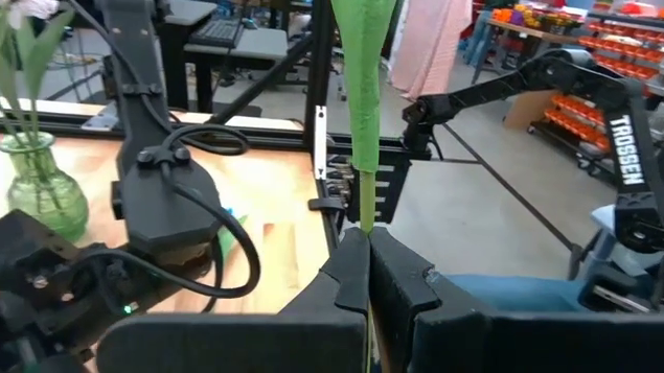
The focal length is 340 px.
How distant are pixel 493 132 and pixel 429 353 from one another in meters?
4.167

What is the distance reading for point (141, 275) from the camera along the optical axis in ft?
0.858

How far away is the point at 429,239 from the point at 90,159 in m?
1.707

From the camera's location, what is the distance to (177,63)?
1.191 metres

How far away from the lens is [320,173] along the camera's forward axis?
0.666m

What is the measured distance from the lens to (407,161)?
786mm

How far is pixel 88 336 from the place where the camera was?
242mm

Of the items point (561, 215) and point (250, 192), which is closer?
point (250, 192)

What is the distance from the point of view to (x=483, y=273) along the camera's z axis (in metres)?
1.770

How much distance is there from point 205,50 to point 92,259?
114.8 cm

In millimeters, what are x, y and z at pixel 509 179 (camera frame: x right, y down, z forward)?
(1464, -60, 2771)

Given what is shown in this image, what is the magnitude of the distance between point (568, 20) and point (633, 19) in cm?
74.3

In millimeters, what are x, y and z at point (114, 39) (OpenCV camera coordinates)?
(-205, -139, 318)

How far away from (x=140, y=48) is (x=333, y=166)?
0.483 metres

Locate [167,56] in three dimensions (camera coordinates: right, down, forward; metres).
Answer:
(-0.571, -0.451, 1.177)

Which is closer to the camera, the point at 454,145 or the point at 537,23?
the point at 454,145

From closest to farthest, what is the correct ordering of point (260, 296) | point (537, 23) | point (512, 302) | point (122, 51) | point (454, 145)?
point (122, 51), point (260, 296), point (512, 302), point (454, 145), point (537, 23)

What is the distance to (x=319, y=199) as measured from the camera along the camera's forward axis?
587 millimetres

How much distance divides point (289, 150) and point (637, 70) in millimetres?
3409

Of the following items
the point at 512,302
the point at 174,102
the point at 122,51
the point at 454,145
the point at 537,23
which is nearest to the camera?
the point at 122,51

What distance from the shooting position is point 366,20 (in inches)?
3.63

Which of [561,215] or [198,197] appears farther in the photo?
[561,215]

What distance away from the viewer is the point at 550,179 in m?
2.887
